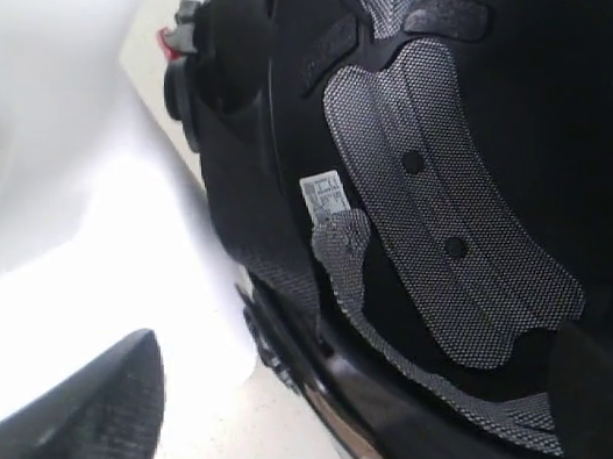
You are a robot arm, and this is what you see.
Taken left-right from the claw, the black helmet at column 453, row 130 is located 53 mm right.
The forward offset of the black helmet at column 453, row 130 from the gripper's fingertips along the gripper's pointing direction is 199 mm.
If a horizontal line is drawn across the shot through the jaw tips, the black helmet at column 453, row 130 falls above it.
